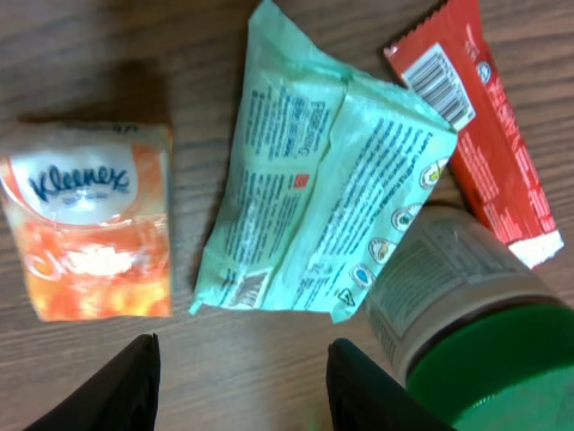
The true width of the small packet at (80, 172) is 0.049 meters.
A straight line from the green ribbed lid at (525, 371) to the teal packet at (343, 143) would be 0.086 meters long.
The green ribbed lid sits 0.112 meters from the camera.
